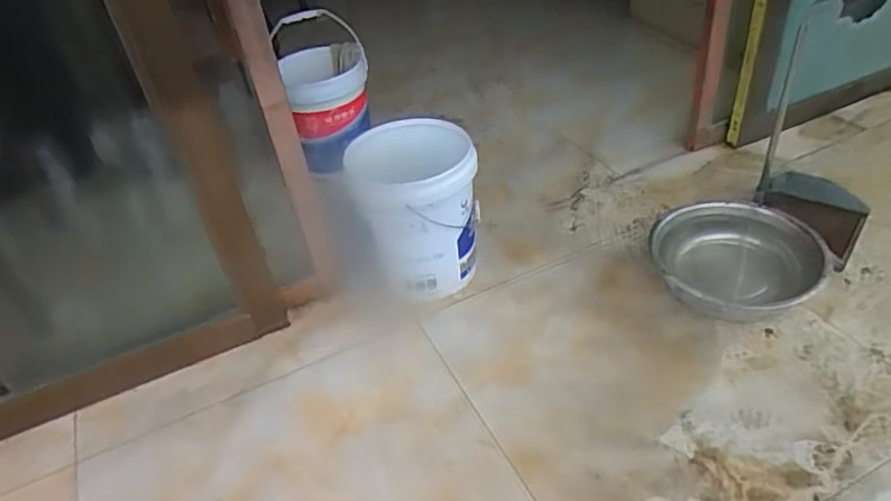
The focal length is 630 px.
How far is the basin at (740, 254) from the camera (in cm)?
147.6
